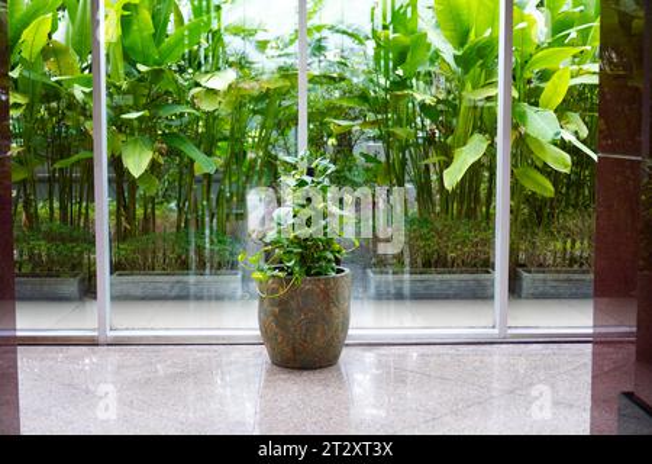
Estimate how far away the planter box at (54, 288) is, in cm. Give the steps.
Endpoints: (14, 287), (85, 287)
Real size ≈ 38.6 cm
Size in the image = 85 - 14 = 71 px
Focal length ≈ 760 px
Distance = focal length × real size / size in the image = 760 × 38.6 / 71 = 413.2 cm
